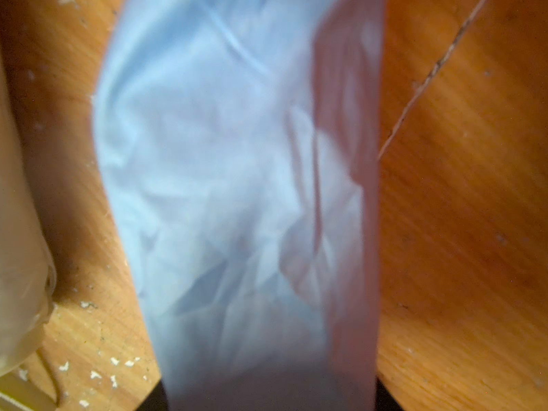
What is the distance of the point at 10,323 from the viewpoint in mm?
85

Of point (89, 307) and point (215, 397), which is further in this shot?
point (89, 307)

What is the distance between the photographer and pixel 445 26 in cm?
7.4

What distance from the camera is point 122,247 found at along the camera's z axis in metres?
0.104

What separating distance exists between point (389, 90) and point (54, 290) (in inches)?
6.75

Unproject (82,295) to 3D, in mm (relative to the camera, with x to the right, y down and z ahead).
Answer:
(-95, 42, 113)

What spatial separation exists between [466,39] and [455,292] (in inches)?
3.37

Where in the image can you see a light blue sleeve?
(231, 177)

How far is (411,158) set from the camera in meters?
0.084

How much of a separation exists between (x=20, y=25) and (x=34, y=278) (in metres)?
0.091

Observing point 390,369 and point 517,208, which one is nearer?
point 517,208

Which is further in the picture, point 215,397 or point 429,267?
point 429,267

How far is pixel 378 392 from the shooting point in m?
0.064

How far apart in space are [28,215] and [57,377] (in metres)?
0.100

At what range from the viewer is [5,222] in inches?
3.12

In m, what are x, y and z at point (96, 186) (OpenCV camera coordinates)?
(-0.077, -0.008, 0.098)

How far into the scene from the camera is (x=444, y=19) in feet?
0.240

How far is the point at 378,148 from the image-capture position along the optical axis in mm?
84
